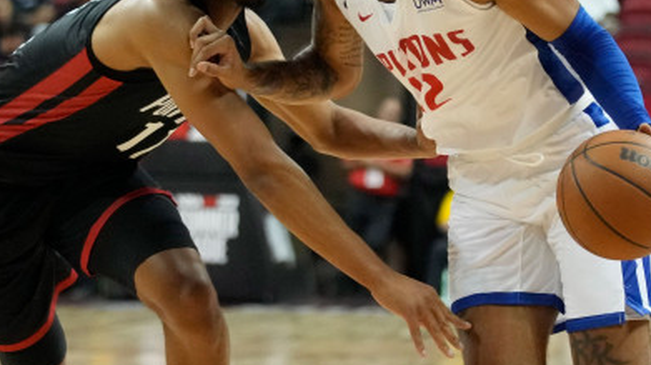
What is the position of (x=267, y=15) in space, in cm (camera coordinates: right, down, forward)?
(-52, -148, 1380)

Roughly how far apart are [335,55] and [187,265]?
71 cm

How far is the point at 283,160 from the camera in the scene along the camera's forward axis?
378cm

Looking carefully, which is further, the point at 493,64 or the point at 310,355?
the point at 310,355

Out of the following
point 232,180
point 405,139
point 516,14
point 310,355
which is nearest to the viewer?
point 516,14

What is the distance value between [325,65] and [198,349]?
0.86m

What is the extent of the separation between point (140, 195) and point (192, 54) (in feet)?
2.33

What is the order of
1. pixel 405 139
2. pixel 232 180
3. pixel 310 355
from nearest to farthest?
pixel 405 139, pixel 310 355, pixel 232 180

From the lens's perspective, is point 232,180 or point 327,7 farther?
point 232,180

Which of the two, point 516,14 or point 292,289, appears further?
point 292,289

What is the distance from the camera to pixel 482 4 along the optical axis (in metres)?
3.86

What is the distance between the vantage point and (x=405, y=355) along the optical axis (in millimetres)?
9352

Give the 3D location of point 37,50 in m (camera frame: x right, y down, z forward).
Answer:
(-0.81, -0.37, 4.36)

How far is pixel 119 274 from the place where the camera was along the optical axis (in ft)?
14.2

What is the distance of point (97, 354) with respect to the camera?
9.31 m

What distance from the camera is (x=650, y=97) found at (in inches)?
501

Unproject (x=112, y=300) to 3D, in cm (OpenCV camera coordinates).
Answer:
(-181, 101, 1319)

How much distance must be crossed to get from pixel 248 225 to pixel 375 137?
786 cm

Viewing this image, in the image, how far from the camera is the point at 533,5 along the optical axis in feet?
12.3

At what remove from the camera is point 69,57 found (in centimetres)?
421

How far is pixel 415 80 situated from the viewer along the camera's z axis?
4050mm

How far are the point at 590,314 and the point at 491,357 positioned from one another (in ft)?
0.89

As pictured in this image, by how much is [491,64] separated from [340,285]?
979cm
